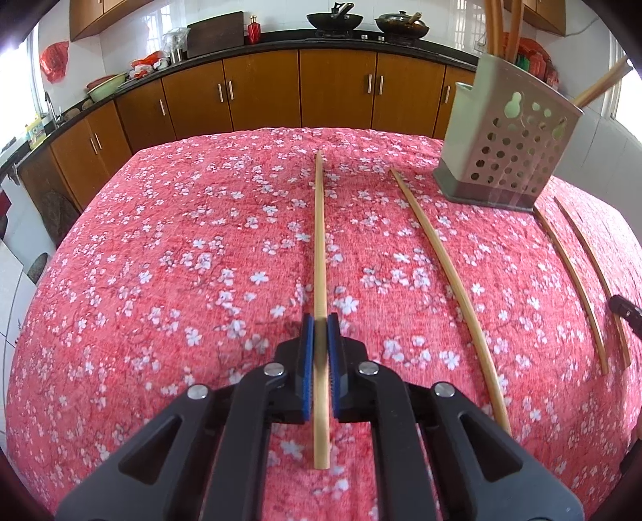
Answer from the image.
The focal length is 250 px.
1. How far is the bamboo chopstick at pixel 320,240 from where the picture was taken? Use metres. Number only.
0.165
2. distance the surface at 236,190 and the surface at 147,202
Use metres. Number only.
0.107
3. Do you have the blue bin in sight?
no
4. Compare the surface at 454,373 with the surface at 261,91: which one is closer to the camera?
surface at 454,373
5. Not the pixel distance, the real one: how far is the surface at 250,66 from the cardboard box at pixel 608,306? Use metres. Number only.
not in frame
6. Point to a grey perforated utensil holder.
506,136
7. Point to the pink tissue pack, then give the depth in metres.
no pink tissue pack in view
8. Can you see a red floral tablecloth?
yes
